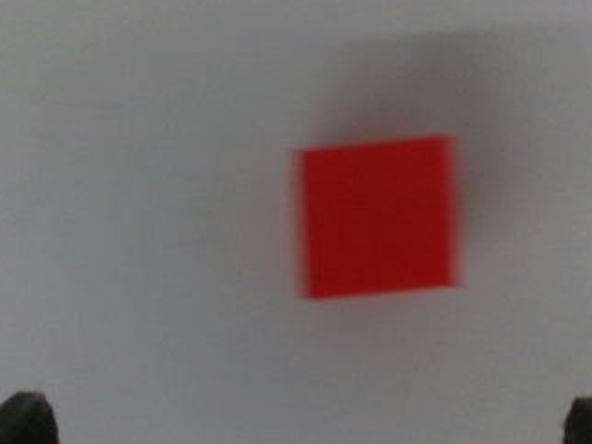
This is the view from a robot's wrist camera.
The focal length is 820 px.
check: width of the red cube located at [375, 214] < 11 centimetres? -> Yes
